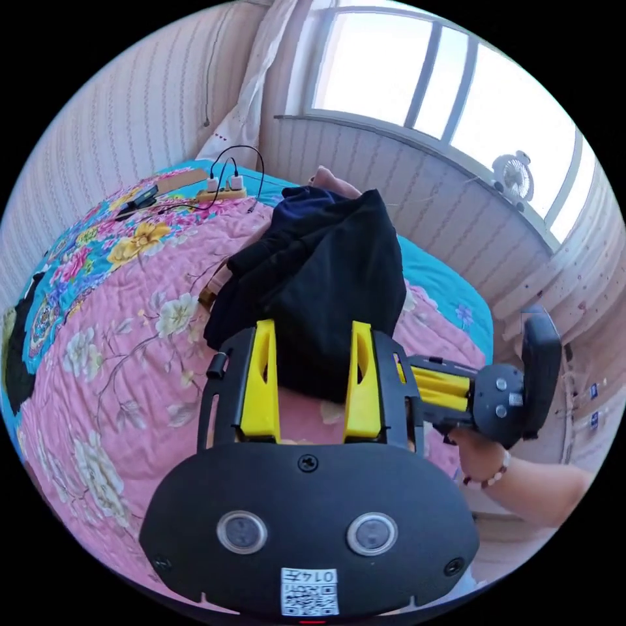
Range to the spot at pixel (208, 210)? In cm, please. Leave out the unit.
=> 48.9
How long would a straight line from the spot at pixel (217, 291) to the spot at pixel (195, 274) be? In cm, please. Leave out the unit.
=> 14.1
Compute the depth of the spot at pixel (420, 185) in camera coordinates. In cm, please. Leave out the unit.
=> 73.7
what is distance of the spot at pixel (184, 450) to the camera
In cm, please. Leave out the unit.
=> 17.7
